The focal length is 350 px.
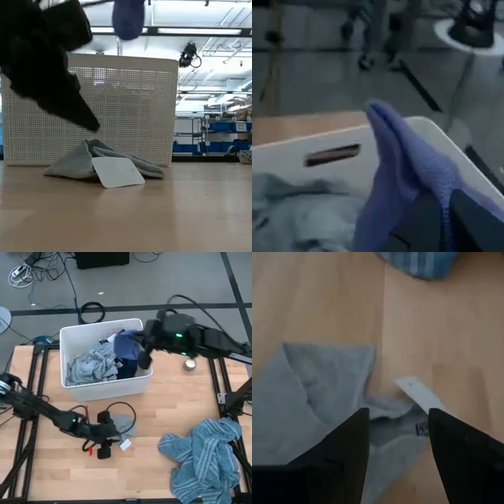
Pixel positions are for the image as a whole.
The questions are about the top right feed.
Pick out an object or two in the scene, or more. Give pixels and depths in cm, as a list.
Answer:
- grey garment (293, 221): 39.9 cm

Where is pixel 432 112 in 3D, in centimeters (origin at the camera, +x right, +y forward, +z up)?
(36.0, 225.3, 9.0)

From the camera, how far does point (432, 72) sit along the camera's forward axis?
2.679 meters

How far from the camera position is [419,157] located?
0.359ft

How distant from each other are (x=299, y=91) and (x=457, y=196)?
2.165 meters

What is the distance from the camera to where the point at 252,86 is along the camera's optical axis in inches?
86.01

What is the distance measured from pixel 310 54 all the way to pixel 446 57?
111.8cm

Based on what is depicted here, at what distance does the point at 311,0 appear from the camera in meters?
2.718

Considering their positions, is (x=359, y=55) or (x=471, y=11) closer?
(x=471, y=11)

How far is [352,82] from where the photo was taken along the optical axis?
2382 mm

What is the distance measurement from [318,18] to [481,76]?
148.7cm

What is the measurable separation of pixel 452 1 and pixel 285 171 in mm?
2372

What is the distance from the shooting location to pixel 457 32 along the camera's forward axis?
162.7 cm

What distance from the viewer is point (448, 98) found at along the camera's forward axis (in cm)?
241.5

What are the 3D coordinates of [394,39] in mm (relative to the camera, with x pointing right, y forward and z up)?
(130, 2541, 625)

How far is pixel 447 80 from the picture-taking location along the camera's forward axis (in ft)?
8.558

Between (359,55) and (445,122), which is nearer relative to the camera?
(445,122)

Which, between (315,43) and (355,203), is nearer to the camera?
(355,203)
